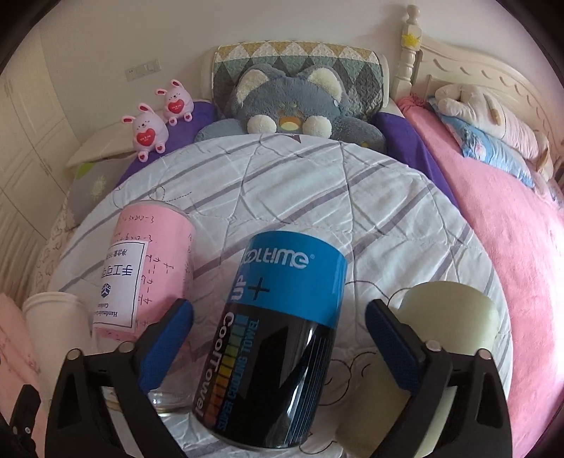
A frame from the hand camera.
<question>Out of the surface at (290, 199) and the surface at (252, 86), which is closer in?</question>
<answer>The surface at (290, 199)</answer>
<question>distance camera the grey plush cat at (293, 102)
I need it in millimeters. Write "N/A" for anything that's not in the picture.</question>
<answer>~588 mm</answer>
<question>Quick one: the surface at (149, 280) nearer the lens than the surface at (94, 211)?</question>
<answer>Yes</answer>
<question>I'd like the distance from the camera to the pale green cup. I need it in millimeters. Write "N/A" for anything that's not in the picture.</question>
<answer>~73 mm</answer>
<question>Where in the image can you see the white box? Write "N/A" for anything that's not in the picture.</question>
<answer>N/A</answer>
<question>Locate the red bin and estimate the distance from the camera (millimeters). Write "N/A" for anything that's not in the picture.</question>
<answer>N/A</answer>
